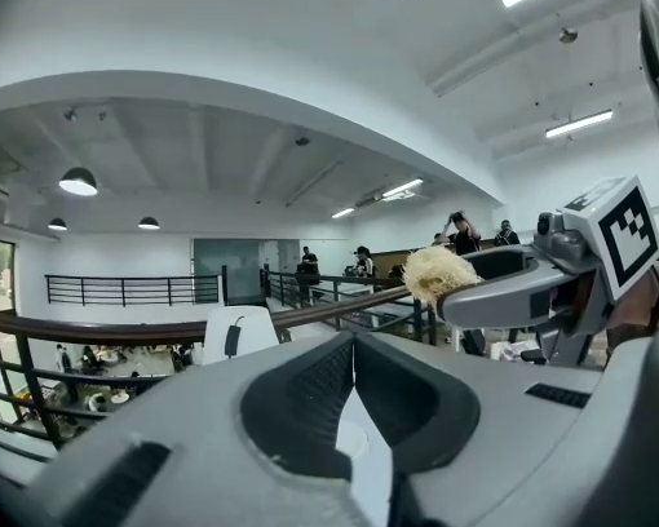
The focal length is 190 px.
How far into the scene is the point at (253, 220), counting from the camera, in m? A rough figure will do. 5.54 metres
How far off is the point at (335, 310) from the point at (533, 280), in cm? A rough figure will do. 102 centimetres
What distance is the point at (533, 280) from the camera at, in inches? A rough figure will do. 3 inches
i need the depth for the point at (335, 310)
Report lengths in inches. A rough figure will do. 42 inches
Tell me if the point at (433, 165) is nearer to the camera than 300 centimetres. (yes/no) yes
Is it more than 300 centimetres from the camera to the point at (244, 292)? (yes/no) yes
